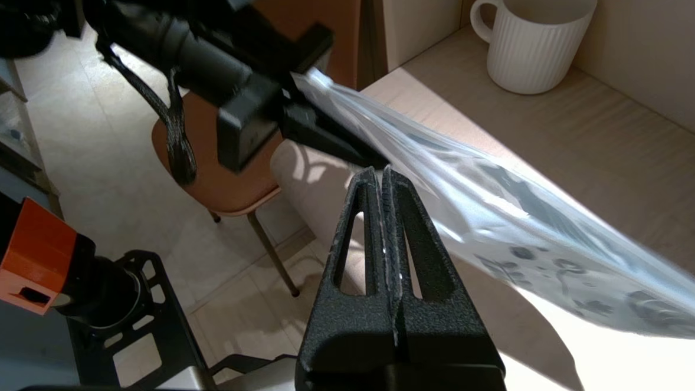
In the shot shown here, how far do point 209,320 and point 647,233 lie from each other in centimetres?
117.3

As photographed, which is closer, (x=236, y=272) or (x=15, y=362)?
(x=15, y=362)

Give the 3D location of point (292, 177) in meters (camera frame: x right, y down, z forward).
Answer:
(-0.065, -0.021, 0.446)

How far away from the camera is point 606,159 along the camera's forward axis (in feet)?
1.266

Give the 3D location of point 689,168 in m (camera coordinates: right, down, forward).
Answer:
(0.334, -0.026, 0.367)

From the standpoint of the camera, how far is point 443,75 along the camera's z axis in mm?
480

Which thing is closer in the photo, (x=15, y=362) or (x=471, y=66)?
(x=471, y=66)

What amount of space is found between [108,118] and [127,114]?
98mm

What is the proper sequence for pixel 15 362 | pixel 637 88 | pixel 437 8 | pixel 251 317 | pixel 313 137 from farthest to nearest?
pixel 251 317
pixel 15 362
pixel 437 8
pixel 637 88
pixel 313 137

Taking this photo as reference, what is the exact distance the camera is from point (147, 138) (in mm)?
1702

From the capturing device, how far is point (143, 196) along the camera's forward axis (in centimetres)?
153.2

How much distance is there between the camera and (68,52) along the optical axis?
2237 mm

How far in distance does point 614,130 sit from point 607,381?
256 millimetres

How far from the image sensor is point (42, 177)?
159.6cm

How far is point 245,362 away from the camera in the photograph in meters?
0.879

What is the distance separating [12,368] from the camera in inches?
35.19

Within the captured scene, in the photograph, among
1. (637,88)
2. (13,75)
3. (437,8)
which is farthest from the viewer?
(13,75)

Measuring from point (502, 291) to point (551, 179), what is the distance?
0.430 ft

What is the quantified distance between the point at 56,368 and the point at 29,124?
1.481 metres

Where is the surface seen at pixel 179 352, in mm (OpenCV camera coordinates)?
(-240, 223, 541)

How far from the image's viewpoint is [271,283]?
4.056ft

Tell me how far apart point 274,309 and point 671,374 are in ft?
3.415

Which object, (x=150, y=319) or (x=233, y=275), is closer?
(x=150, y=319)
